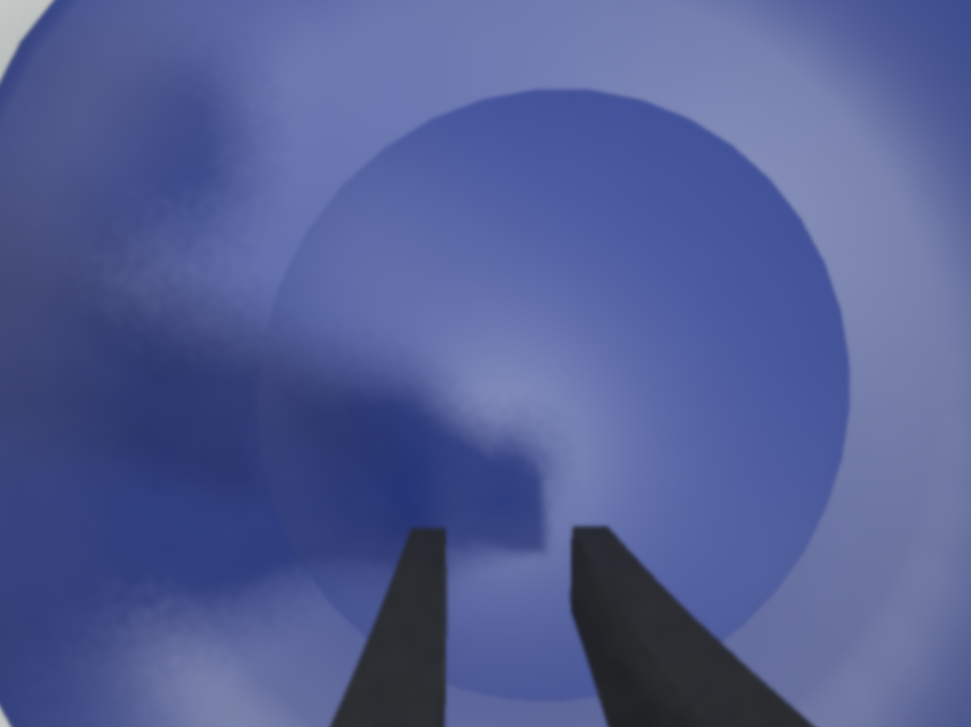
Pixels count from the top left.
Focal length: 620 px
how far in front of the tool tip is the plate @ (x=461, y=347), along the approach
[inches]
0.8 in

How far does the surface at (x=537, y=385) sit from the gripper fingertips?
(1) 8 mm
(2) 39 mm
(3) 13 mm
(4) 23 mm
(2) 39 mm

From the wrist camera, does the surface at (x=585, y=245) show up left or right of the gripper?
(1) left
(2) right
(2) right

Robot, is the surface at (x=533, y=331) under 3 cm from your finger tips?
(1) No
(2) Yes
(1) No

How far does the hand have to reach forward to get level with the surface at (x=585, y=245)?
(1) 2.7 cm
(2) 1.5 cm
(1) 2.7 cm

